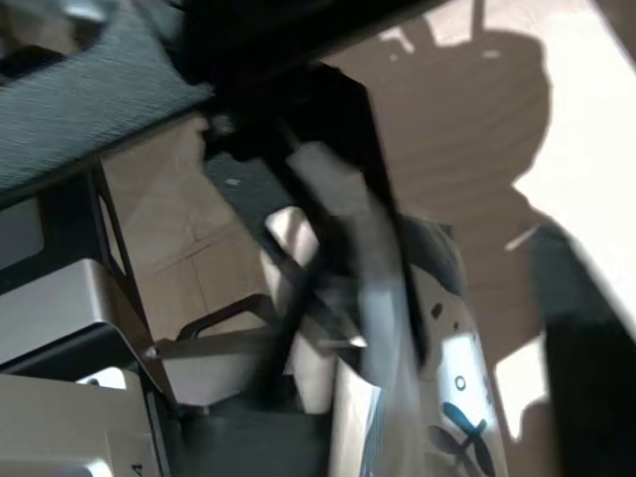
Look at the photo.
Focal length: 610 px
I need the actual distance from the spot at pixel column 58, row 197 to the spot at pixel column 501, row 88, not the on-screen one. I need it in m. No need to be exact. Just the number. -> 0.37
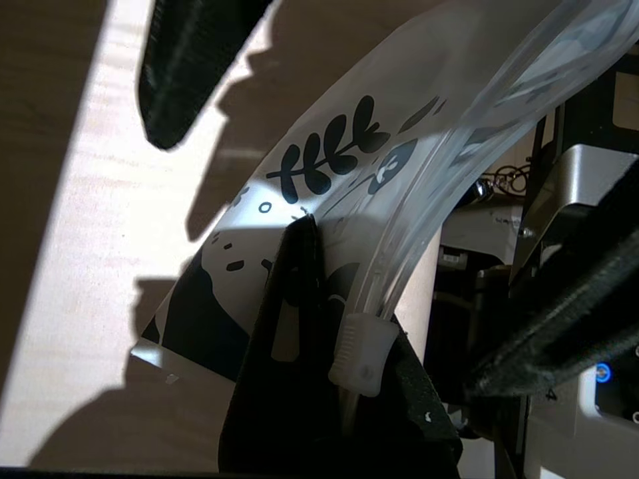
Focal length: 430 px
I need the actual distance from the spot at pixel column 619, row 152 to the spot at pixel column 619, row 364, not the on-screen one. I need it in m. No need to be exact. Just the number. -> 0.18
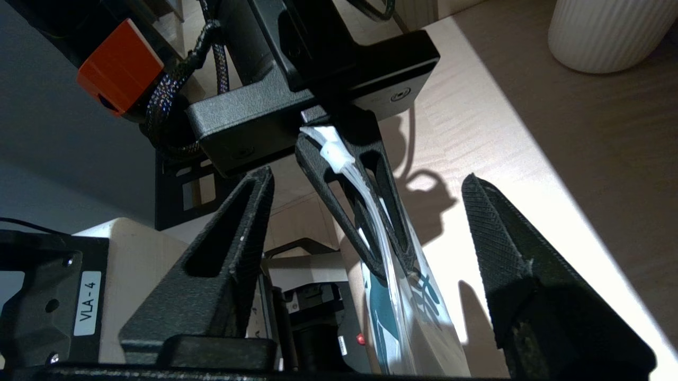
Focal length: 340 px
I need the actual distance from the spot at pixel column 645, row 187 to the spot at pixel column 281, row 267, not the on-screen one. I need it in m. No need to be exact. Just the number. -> 0.81
